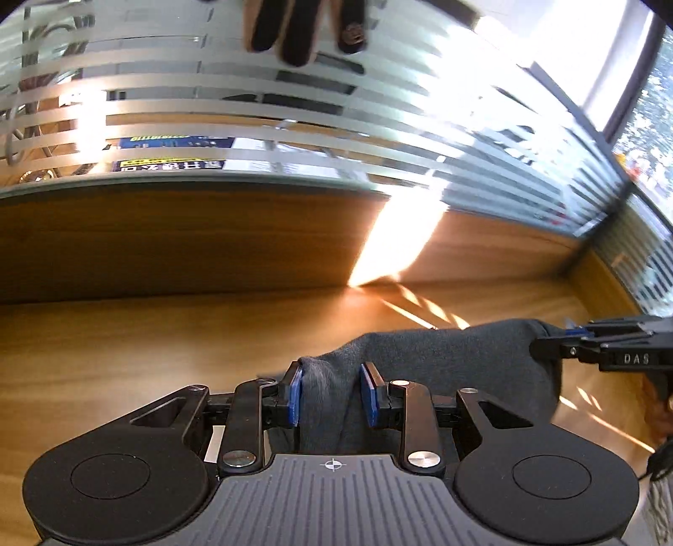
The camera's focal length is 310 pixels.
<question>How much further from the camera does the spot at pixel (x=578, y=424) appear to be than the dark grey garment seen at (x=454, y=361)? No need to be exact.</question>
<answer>7 inches.</answer>
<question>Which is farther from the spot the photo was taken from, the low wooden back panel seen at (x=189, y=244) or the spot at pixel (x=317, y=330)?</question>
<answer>The spot at pixel (x=317, y=330).</answer>
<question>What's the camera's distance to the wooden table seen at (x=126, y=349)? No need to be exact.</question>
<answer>9 inches.</answer>
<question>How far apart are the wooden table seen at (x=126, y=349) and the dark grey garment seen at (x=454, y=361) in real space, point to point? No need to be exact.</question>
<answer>10 inches.</answer>
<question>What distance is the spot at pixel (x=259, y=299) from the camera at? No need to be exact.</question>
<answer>13 inches.</answer>
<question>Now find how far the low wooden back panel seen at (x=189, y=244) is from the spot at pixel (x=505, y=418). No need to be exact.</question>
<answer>10 inches.</answer>
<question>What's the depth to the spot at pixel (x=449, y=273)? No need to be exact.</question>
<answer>18 inches.</answer>
